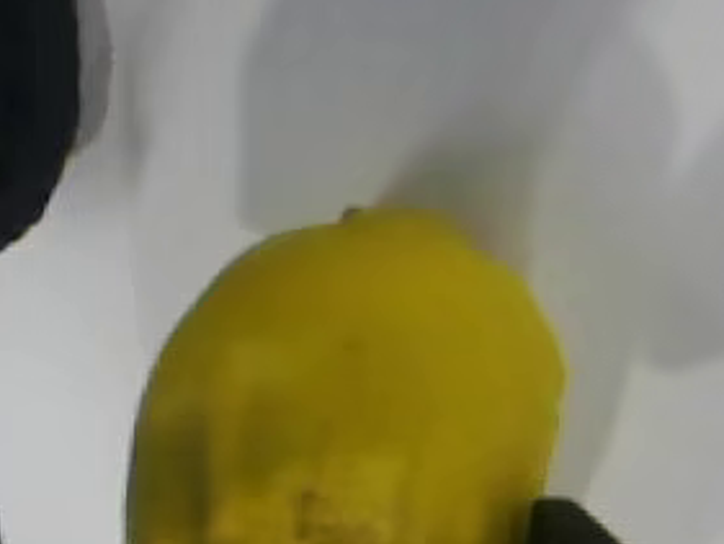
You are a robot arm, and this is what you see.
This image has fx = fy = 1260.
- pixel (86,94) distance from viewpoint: 15.8 cm.
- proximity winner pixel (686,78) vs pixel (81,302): Pixel (686,78).
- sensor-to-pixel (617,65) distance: 13.9 cm.
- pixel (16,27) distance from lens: 14.6 cm.
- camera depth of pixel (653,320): 14.5 cm.
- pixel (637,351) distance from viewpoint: 14.7 cm.
